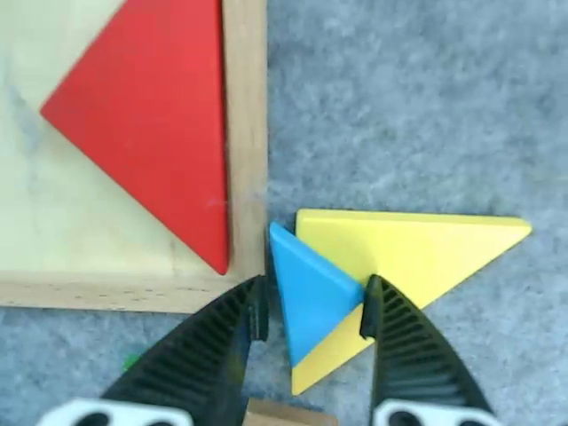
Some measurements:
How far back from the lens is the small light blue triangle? It's roughly 117 millimeters from the lens.
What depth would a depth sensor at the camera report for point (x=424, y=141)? Estimated at 114 millimeters.
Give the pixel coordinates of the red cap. I can't find the red cap in this picture.
